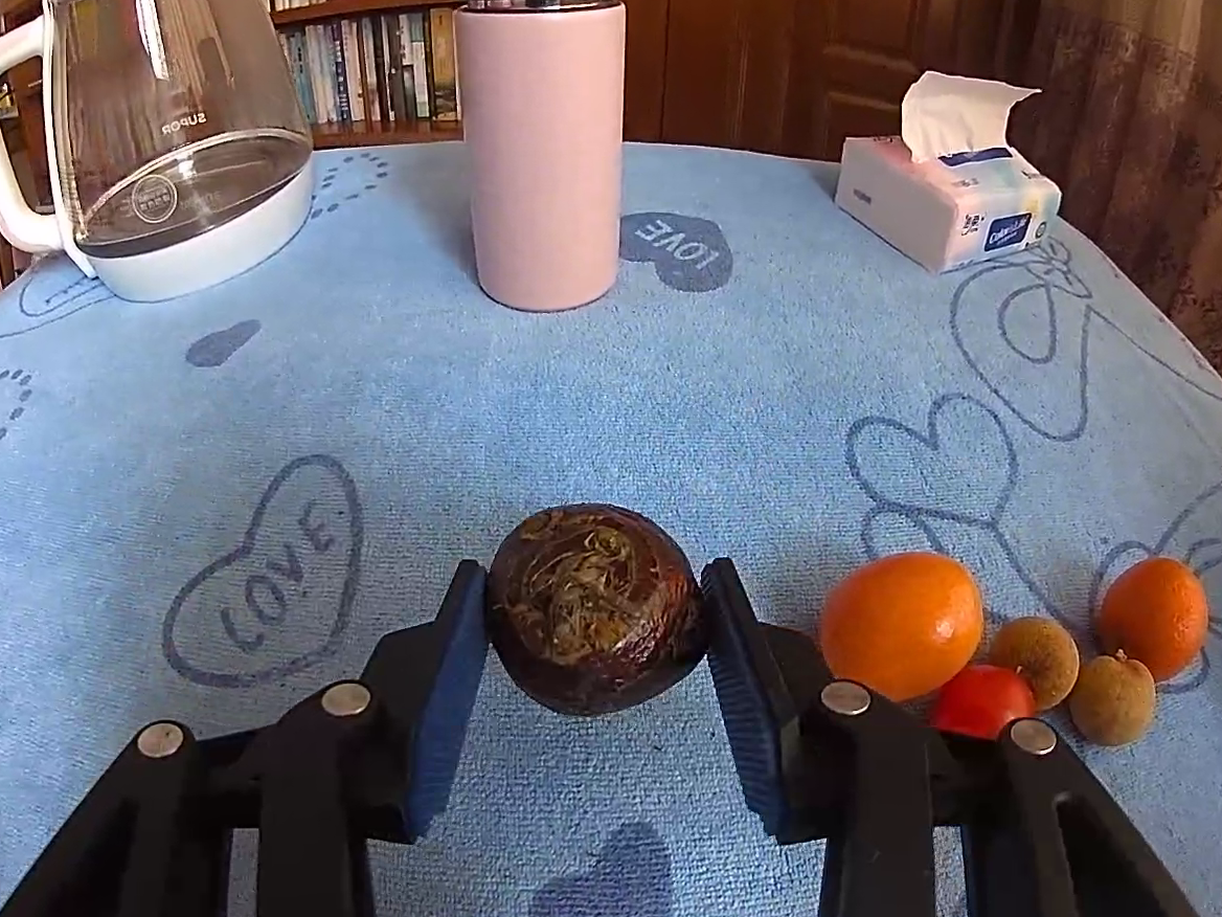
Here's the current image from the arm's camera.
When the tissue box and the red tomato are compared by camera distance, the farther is the tissue box.
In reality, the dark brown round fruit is 4 centimeters wide.
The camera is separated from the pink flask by 21 centimeters.
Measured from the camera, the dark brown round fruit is 10 centimeters away.
